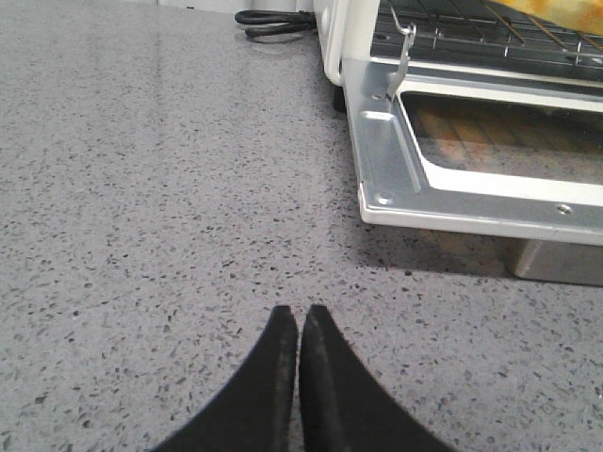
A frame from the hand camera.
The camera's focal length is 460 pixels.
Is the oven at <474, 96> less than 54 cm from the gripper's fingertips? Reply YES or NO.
YES.

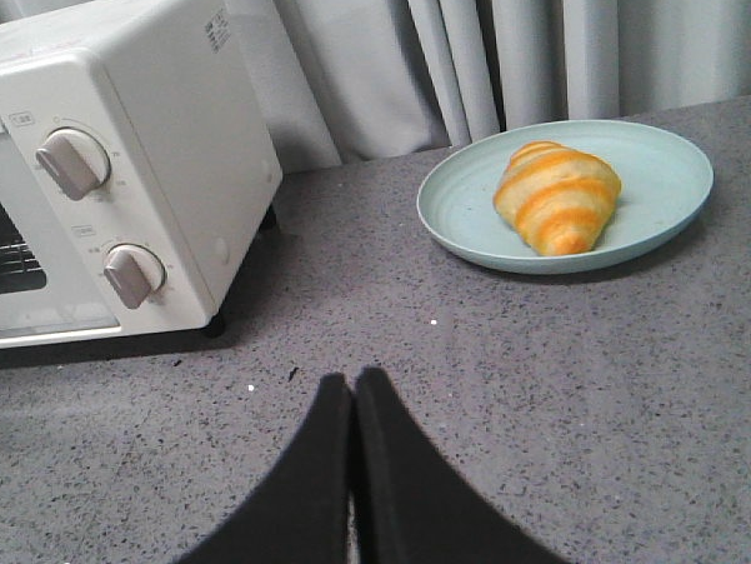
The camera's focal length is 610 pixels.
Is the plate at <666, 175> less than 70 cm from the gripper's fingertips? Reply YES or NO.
YES.

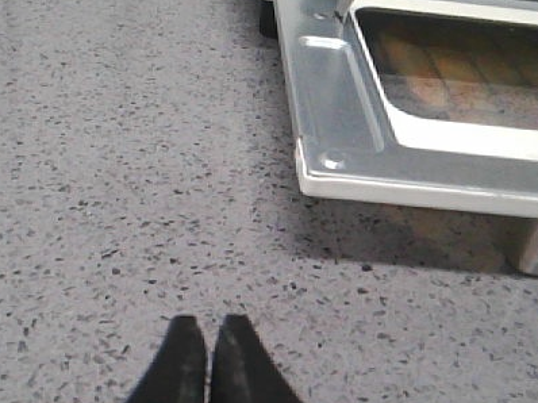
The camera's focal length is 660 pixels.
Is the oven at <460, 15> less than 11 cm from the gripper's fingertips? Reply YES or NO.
NO.

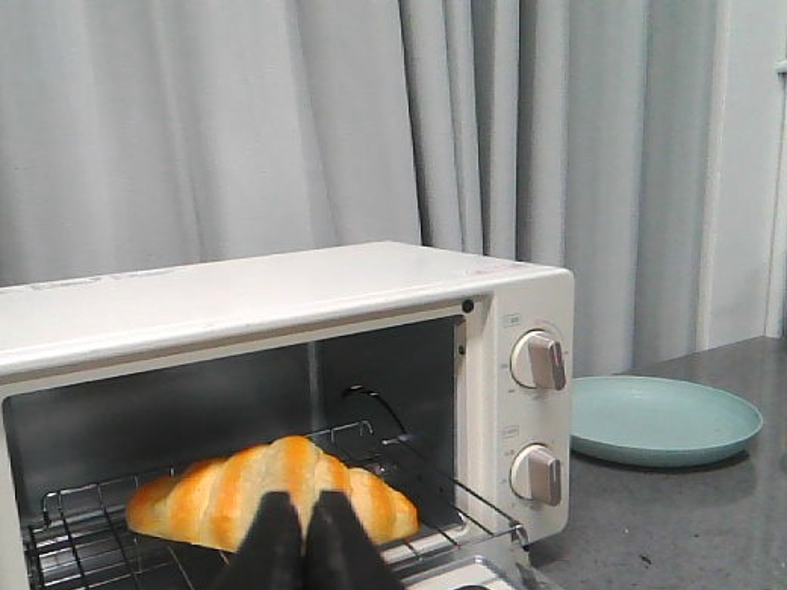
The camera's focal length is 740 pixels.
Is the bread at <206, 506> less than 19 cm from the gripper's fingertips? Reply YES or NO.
NO.

